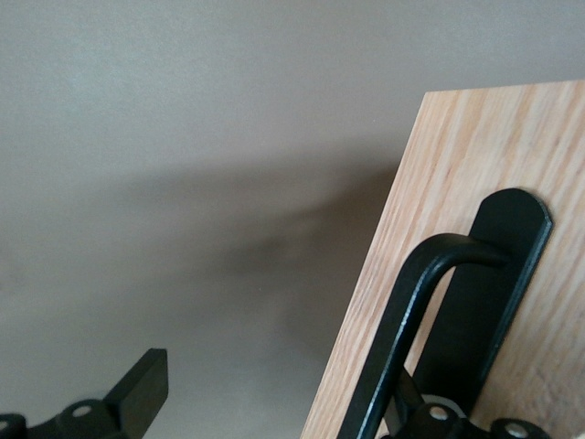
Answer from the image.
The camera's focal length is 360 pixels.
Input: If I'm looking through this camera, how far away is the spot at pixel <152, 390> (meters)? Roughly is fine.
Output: 0.13 m
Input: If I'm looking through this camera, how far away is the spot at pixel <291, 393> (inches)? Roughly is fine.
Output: 18 in
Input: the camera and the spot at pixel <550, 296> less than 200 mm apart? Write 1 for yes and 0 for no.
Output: 1
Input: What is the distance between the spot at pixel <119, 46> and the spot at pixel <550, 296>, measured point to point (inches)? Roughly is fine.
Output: 13 in
